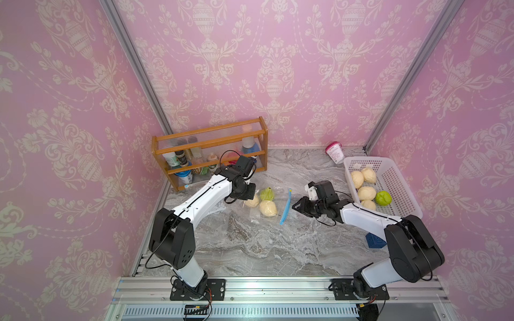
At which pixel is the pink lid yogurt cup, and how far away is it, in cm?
(333, 149), 113.5 cm
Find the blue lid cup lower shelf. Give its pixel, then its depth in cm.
(186, 176), 97.7 cm
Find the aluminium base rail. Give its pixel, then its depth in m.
(430, 302), 0.729 m
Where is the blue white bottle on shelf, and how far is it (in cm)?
(249, 146), 102.0 cm
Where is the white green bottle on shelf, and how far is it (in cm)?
(171, 158), 90.4 cm
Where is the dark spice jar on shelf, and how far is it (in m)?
(180, 154), 0.887 m
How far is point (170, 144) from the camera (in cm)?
86.4
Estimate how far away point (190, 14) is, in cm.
73.5
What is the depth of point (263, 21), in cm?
74.6
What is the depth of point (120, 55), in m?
0.785
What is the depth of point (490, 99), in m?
0.598
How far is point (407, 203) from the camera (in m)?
0.909
